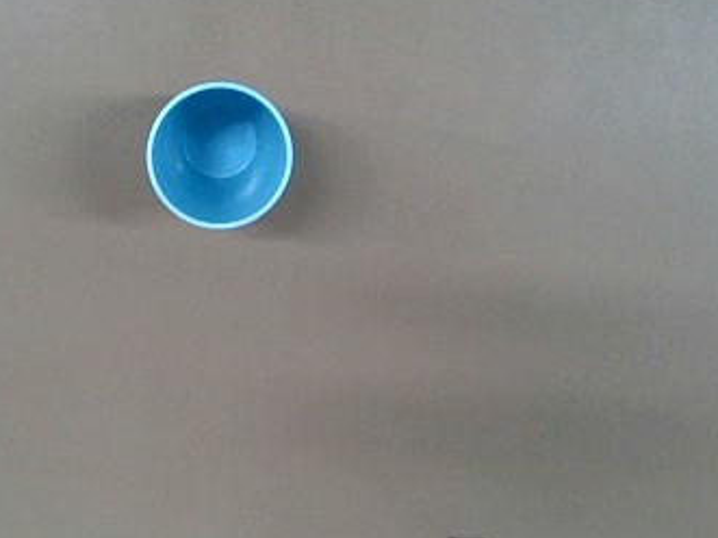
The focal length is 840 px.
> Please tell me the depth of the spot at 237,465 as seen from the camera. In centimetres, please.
59.2 centimetres
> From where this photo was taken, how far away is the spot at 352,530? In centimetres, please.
61.6 centimetres
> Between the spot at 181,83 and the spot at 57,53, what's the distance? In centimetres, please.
8.1 centimetres
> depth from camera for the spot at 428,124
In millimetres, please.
559 millimetres
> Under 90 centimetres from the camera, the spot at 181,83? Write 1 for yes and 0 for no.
1
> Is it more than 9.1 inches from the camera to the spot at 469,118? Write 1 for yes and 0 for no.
1
